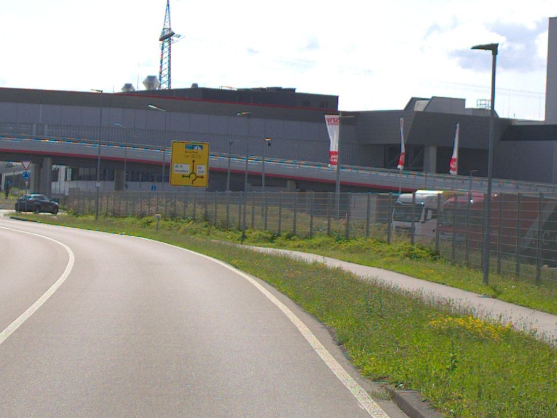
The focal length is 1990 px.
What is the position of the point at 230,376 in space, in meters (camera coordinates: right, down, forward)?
(-0.41, 1.44, 17.14)

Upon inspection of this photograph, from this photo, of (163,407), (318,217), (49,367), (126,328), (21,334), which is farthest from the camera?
(318,217)

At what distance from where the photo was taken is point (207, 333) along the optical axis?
73.0ft

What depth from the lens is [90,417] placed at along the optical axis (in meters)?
13.9

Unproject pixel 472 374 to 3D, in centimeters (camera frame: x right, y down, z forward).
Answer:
(161, 136, 1659)

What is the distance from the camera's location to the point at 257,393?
622 inches

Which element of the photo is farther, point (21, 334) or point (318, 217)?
point (318, 217)

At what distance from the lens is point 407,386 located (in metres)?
15.9

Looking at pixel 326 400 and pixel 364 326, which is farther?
pixel 364 326

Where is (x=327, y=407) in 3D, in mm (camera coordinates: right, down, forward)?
(369, 1470, 14889)

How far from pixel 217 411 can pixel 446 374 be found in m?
2.60

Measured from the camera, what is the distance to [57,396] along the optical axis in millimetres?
15114

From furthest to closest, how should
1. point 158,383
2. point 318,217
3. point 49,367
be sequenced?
point 318,217 > point 49,367 > point 158,383

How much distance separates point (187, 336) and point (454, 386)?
7528 millimetres

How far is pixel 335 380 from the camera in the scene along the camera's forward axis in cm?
1712

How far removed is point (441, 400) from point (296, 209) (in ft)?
209

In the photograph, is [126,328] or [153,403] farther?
[126,328]

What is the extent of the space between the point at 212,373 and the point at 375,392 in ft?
6.48

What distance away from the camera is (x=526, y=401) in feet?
45.3

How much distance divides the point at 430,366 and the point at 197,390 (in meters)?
2.37

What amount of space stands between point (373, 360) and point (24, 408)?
17.8ft

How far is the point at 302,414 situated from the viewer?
14.3 meters

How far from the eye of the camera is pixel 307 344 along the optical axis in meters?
21.1
